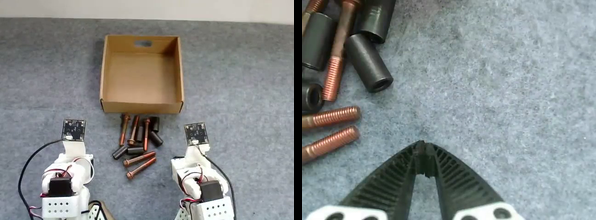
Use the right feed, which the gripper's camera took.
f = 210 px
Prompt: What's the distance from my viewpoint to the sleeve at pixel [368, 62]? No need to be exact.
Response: 133 millimeters

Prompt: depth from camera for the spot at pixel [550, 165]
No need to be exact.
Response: 135 millimeters

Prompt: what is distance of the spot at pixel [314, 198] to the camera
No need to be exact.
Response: 136 millimeters

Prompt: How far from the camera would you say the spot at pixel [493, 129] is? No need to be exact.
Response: 138 millimeters

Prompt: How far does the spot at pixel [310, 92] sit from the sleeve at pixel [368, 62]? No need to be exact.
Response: 40 millimeters

